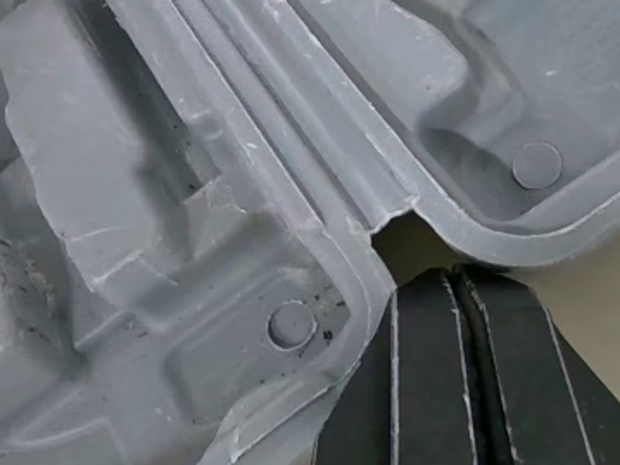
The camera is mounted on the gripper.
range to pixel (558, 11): 4.1 in.
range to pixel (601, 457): 2.2 in.
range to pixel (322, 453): 2.4 in.
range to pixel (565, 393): 2.5 in.
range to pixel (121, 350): 4.4 in.
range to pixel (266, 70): 4.1 in.
